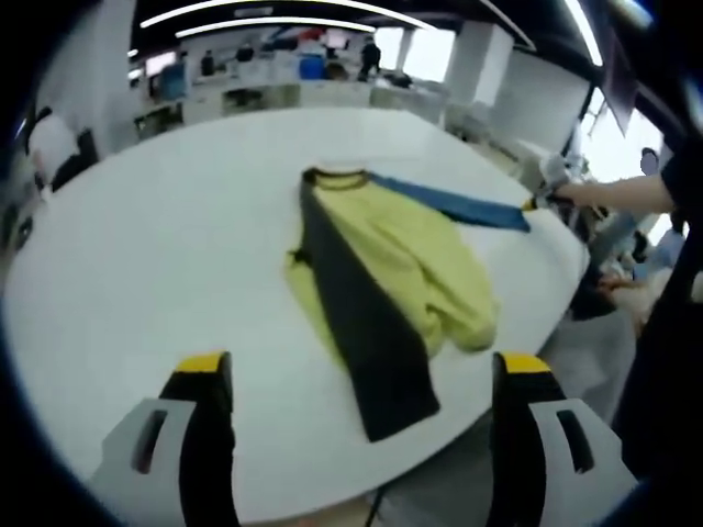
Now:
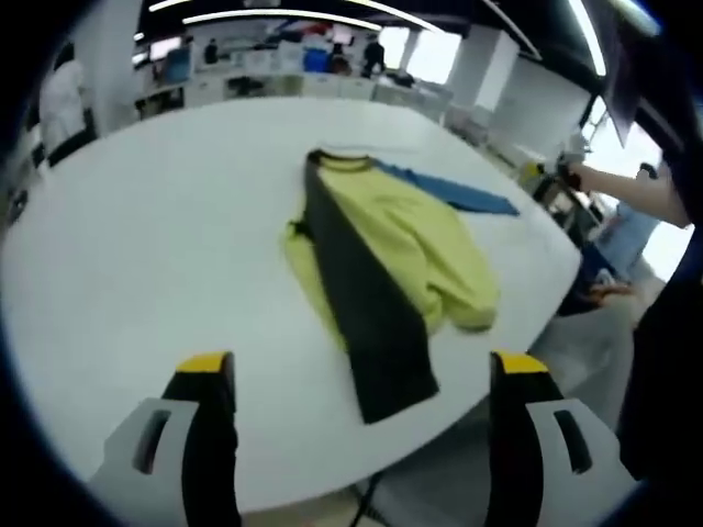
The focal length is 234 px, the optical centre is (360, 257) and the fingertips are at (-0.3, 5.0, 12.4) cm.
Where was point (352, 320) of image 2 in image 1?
[352, 345]
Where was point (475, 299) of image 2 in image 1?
[474, 318]
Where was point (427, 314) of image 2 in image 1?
[427, 336]
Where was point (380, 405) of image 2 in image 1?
[383, 423]
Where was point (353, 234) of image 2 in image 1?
[350, 256]
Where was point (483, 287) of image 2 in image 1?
[482, 304]
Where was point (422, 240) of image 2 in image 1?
[420, 259]
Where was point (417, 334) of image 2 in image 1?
[418, 355]
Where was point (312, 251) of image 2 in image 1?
[312, 279]
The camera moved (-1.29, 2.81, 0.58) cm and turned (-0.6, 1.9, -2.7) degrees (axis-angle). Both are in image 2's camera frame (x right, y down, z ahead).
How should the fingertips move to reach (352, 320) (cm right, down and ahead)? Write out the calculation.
Match in image 1: (352, 345)
Lens distortion: too large to triangulate
Depth by eye ~ 23.1 cm
Right of the camera ~ -0.8 cm
Down from the camera ~ 6.4 cm
Offset = (right, down, depth) - fingertips = (-0.8, 6.4, 23.1) - (-0.3, 5.0, 12.4) = (-0.5, 1.4, 10.7) cm
Between the fingers? no
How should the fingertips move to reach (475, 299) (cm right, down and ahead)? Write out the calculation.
Match in image 1: (474, 318)
Lens distortion: too large to triangulate
Depth by eye ~ 27.4 cm
Right of the camera ~ 14.9 cm
Down from the camera ~ 5.4 cm
Offset = (right, down, depth) - fingertips = (14.9, 5.4, 27.4) - (-0.3, 5.0, 12.4) = (15.2, 0.4, 15.0) cm
Between the fingers? no
